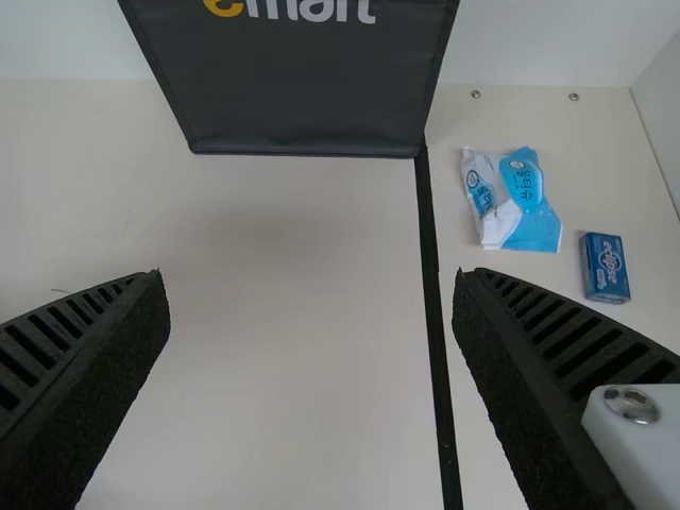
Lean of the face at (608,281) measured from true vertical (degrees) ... 89
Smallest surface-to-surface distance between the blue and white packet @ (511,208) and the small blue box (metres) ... 0.038
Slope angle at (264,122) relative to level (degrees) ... 87
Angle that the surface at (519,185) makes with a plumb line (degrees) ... 81
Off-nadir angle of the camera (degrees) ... 25
